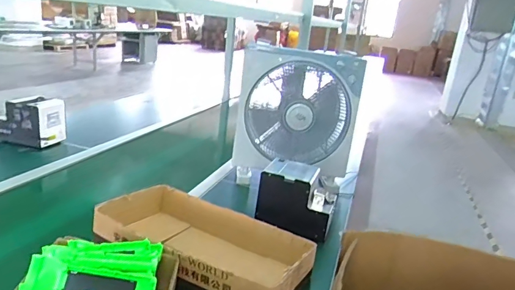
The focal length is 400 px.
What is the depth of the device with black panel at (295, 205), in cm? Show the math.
Edges: (258, 186), (333, 212)
Actual size ≈ 19.6 cm
Size in the image = sqrt((333 - 258)^2 + (212 - 186)^2) = 79 px
Depth = focal length * actual size / size in the image = 400 * 19.6 / 79 = 99.2 cm
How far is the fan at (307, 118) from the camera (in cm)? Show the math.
Edges: (273, 46), (259, 169)
Actual size ≈ 38.0 cm
Size in the image = sqrt((273 - 259)^2 + (169 - 46)^2) = 124 px
Depth = focal length * actual size / size in the image = 400 * 38.0 / 124 = 122.6 cm
